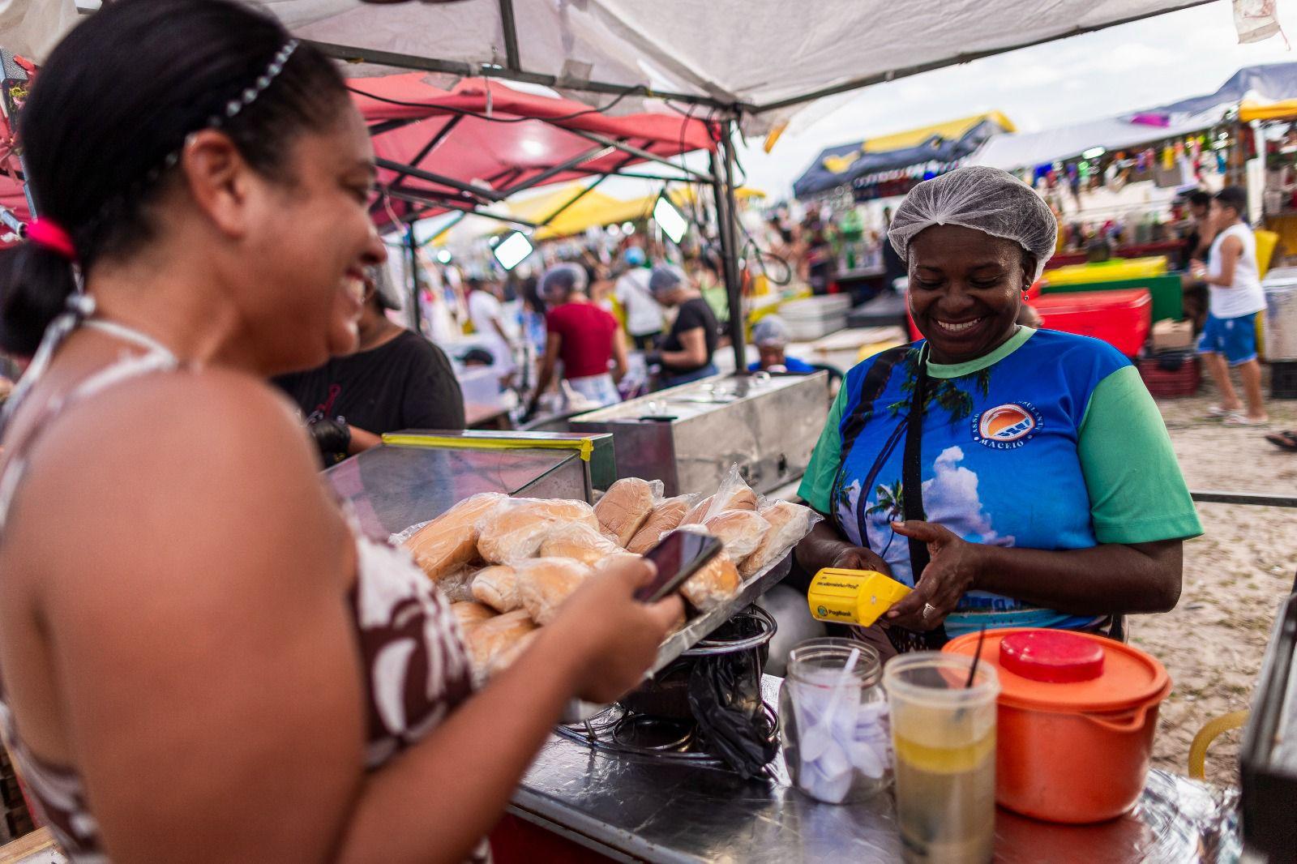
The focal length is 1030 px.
[request] camera to the plastic clear cup located at (943, 755) distance pls
A. 46.3 cm
B. 211.7 cm
C. 21.6 cm
D. 99.0 cm
[reply] D
[request] Tell me how far into the scene the orange plastic container sits, measured from the camera.
A. 65.9 cm
B. 158.8 cm
C. 246.5 cm
D. 102.3 cm
[reply] D
[request] From the black lanyard cord located at (918, 487), how far is the orange plastic container located at (1070, 721)?
A. 42.2 cm
B. 59.8 cm
C. 29.8 cm
D. 84.8 cm
[reply] B
[request] For this image, determine the depth of the black lanyard cord.
A. 158.6 cm
B. 308.4 cm
C. 1166.2 cm
D. 599.7 cm
[reply] A
[request] dist the green sleeve located at (1132, 466) to the red plastic lid located at (1069, 695)?
A. 30.8 cm
B. 52.1 cm
[reply] B
